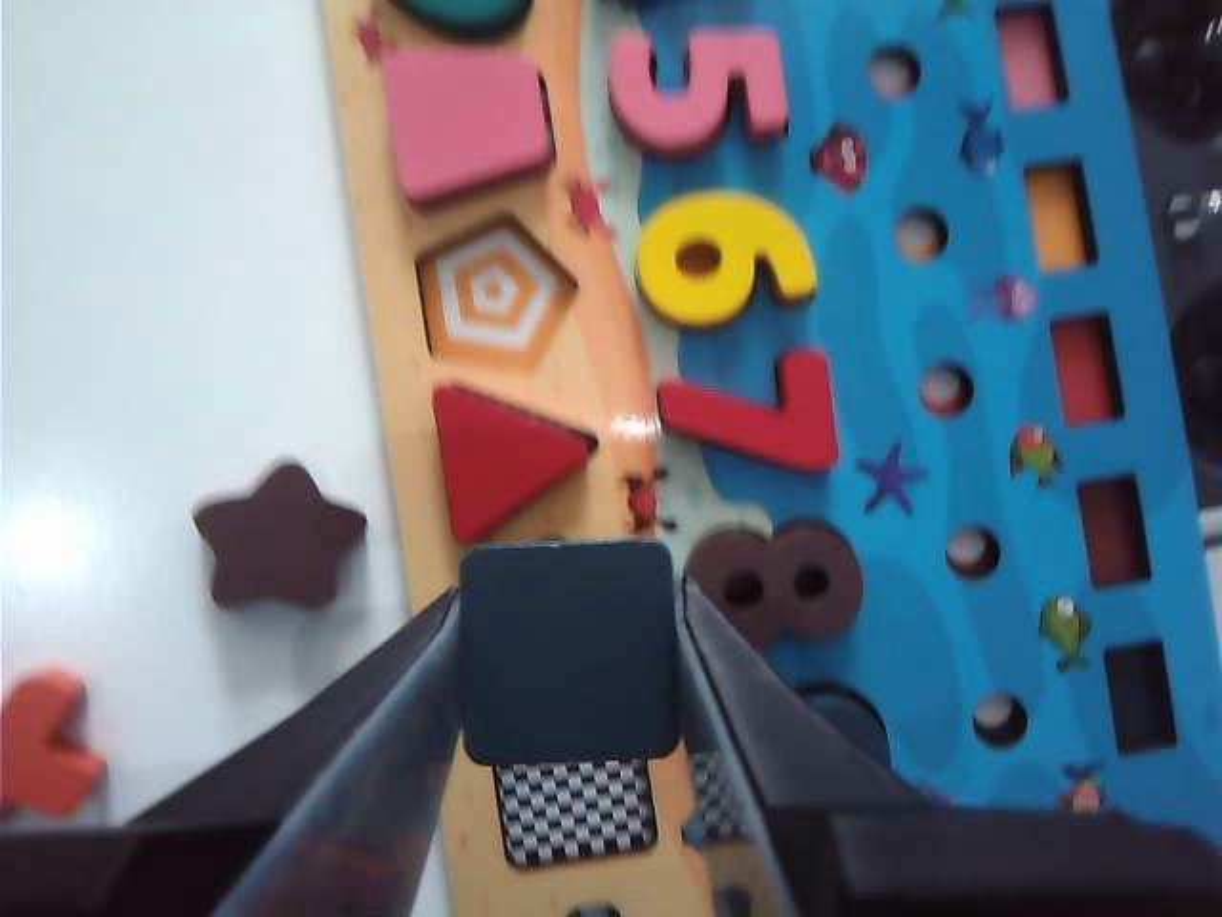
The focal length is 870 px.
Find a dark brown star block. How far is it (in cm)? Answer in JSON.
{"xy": [277, 532], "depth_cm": 17.2}
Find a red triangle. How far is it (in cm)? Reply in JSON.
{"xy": [499, 459], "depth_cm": 17.7}
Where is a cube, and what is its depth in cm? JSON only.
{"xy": [569, 648], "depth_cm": 12.0}
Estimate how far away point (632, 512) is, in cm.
18.4
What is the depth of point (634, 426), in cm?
18.5
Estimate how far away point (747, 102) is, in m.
0.182
